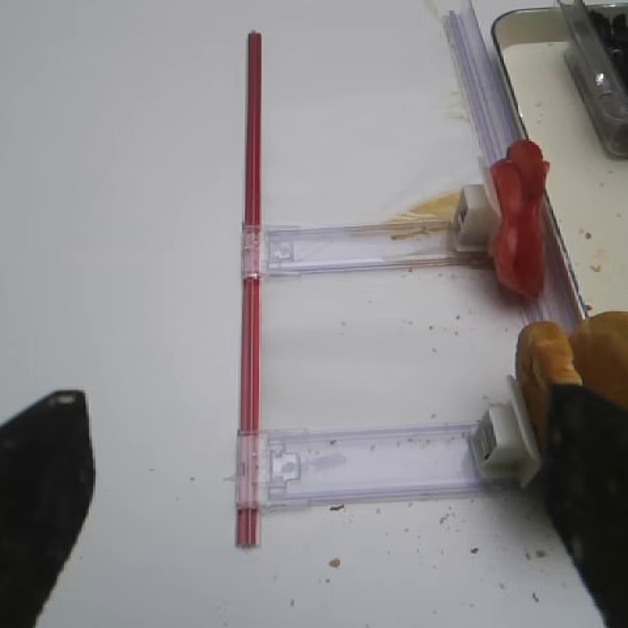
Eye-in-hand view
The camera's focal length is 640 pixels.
From the end effector fingertips to the red strip near <249, 288> it is 27.6 centimeters.
Measured from the fingertips, the tomato slices near <518, 217> is 26.2 centimeters away.
The side-to-side move that centers the gripper on the plain bun halves near <611, 373> is 12.8 centimeters right.
